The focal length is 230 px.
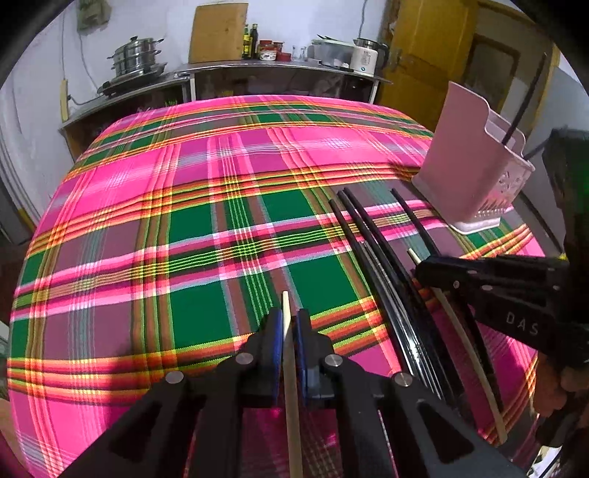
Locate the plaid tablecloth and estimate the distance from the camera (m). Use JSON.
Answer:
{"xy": [205, 257], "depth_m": 0.146}

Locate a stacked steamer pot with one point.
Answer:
(136, 55)

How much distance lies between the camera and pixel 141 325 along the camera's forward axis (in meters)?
0.112

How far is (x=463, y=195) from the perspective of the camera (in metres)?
0.178

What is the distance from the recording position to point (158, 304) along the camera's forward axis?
122mm

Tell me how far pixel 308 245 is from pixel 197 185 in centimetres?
11.7

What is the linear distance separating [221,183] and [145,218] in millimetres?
76

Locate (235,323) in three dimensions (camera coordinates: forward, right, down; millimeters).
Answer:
(123, -32, 38)

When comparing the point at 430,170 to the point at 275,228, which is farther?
the point at 430,170

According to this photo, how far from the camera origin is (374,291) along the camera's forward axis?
144 mm

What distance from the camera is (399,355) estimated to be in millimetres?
120

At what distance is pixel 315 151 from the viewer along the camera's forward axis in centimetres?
24.4

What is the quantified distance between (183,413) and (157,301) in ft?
0.294

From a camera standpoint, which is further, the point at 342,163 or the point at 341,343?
the point at 342,163

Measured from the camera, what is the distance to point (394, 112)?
484 mm

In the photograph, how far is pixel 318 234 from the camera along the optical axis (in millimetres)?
169

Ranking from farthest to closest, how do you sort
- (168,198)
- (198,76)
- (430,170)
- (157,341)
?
(198,76), (430,170), (168,198), (157,341)

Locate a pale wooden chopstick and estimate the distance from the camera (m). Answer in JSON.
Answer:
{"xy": [291, 386], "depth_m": 0.097}

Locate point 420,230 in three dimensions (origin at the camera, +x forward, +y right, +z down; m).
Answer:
(0.185, 0.120, -0.025)

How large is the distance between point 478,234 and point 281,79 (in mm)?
1466

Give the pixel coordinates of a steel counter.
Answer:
(279, 62)
